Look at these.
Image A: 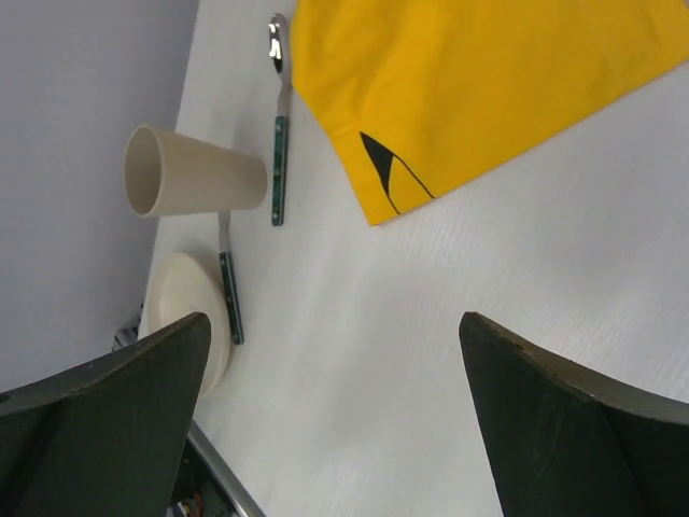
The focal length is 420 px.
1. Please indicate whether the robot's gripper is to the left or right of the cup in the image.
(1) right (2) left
1
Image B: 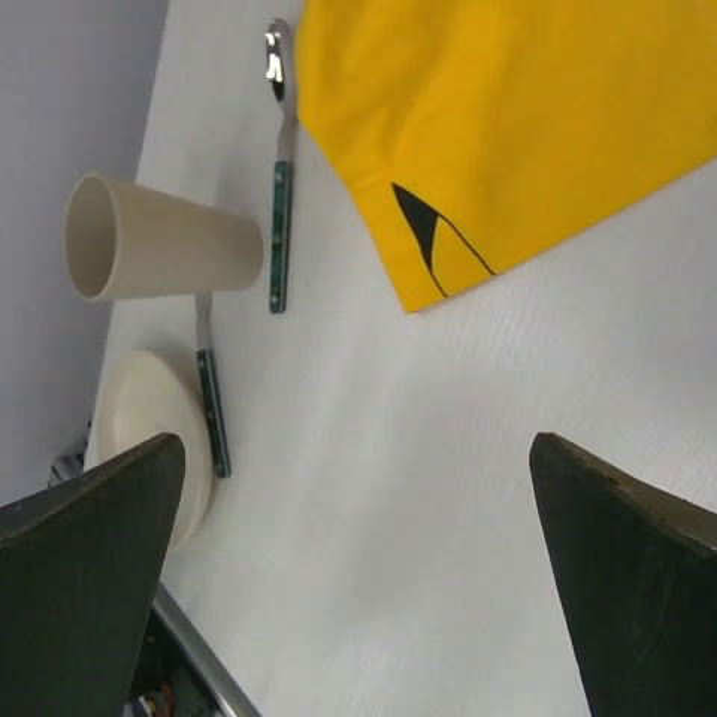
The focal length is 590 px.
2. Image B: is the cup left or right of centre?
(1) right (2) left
2
